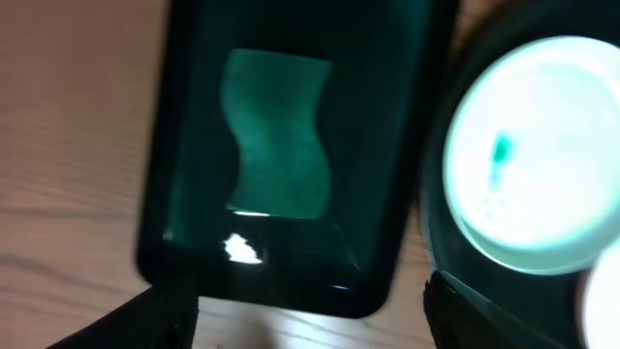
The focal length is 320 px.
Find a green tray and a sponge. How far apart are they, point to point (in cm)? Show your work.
Green tray: at (388, 194), depth ~ 26.2 cm
Sponge: at (276, 136), depth ~ 24.6 cm
Difference in the image plane ~ 10.3 cm
Depth difference = 26.2 - 24.6 = 1.6 cm
Straight-line distance = sqrt(difference in the image plane**2 + depth difference**2) = sqrt(10.3**2 + 1.6**2) = 10.4 cm
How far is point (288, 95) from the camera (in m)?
0.240
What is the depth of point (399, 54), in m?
0.246
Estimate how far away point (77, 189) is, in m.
0.245
